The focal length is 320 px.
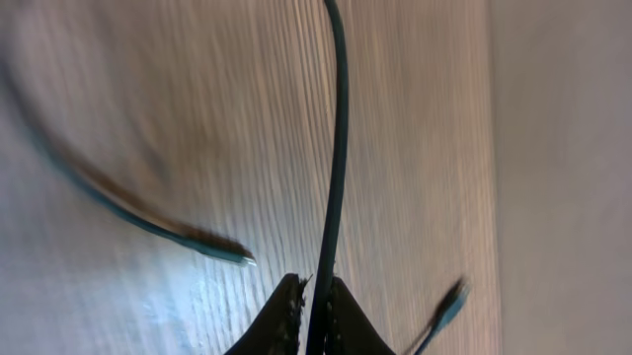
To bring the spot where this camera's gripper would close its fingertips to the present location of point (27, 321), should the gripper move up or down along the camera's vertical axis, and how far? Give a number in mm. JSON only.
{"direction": "down", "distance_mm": 30}

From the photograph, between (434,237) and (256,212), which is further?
(434,237)

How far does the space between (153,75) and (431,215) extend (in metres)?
0.21

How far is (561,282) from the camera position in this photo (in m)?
0.25

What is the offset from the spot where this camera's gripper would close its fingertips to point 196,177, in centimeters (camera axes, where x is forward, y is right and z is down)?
(7.6, -6.4, -3.4)

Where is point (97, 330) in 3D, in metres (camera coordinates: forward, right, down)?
(0.153, -0.106, 0.074)

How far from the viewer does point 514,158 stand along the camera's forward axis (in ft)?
0.87

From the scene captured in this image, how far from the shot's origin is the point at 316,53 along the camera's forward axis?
0.20 m

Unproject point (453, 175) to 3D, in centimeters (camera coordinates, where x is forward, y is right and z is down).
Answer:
(26.5, 11.3, -0.3)

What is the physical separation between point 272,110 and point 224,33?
0.160ft

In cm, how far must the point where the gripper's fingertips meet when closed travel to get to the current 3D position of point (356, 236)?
13.0

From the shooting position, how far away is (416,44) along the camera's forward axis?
240mm

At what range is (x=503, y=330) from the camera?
29.9 centimetres

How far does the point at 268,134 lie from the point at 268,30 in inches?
2.40

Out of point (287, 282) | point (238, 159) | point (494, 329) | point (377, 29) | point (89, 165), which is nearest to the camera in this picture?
point (287, 282)

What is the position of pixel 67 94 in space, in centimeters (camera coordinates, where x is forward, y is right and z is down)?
(14.4, -11.3, -3.8)

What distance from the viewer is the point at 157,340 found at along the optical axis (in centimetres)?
16.6

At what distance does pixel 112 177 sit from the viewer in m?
0.15

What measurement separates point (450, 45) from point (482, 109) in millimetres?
64

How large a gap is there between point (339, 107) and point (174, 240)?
4.97 inches

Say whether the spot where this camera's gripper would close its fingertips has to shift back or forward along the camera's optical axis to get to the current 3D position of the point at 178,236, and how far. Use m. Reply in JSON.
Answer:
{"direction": "forward", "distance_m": 0.073}

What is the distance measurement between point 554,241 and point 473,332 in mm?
108

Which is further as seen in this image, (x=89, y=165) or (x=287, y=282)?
(x=89, y=165)

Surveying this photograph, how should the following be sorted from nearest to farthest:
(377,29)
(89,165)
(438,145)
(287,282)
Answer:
(287,282) < (89,165) < (377,29) < (438,145)

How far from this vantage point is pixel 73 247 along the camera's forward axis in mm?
148

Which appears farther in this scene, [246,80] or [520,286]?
[520,286]

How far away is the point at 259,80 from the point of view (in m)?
0.18
